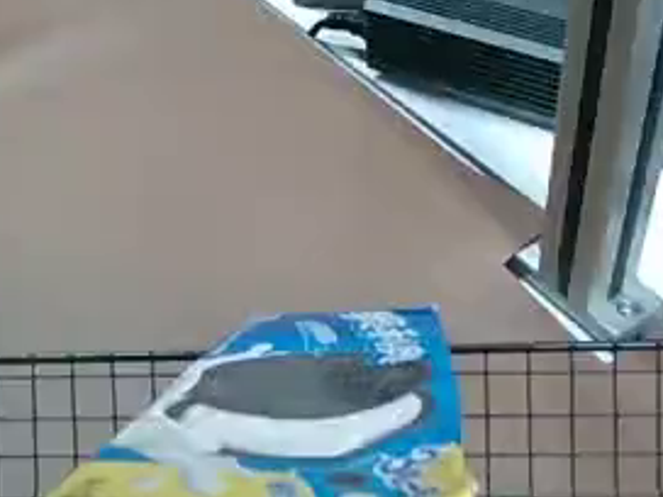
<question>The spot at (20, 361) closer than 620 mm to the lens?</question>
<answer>yep</answer>
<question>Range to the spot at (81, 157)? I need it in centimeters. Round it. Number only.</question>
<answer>63</answer>
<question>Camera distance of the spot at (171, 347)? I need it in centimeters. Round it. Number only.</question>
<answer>51</answer>
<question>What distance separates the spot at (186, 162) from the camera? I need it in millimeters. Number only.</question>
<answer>618</answer>
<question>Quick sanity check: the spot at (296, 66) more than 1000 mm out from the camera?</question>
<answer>nope</answer>
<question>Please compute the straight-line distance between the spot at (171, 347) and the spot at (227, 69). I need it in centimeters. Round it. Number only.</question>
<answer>26</answer>
